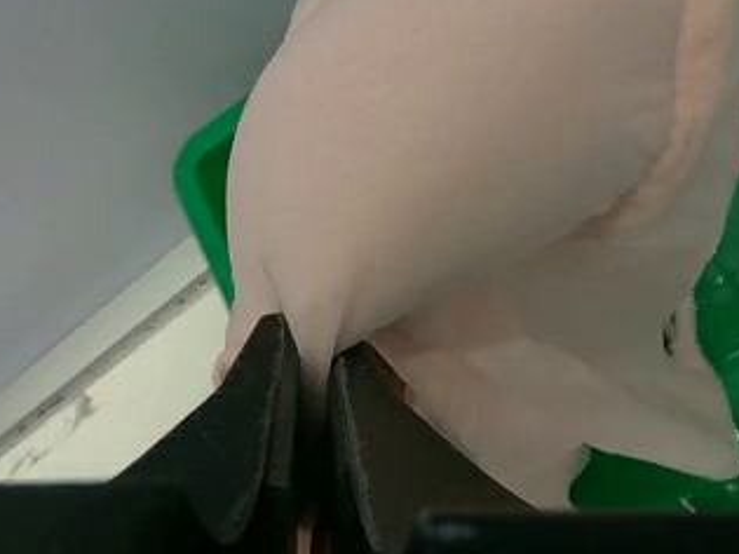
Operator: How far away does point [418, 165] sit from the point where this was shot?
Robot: 121 millimeters
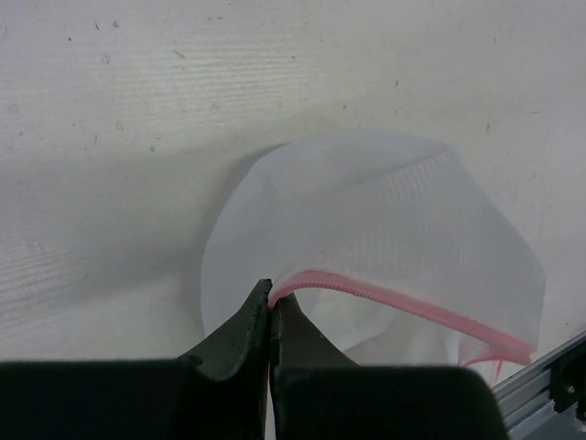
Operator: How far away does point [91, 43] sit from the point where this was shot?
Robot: 161 millimeters
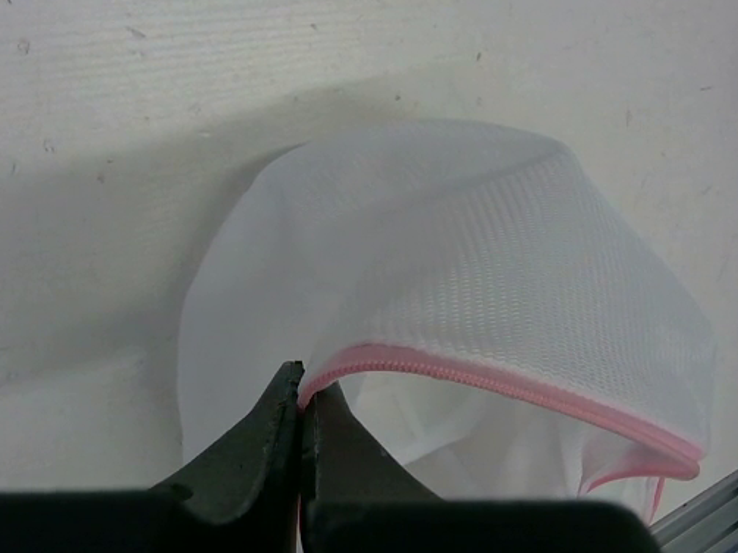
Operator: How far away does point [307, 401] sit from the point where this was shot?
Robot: 111 millimeters
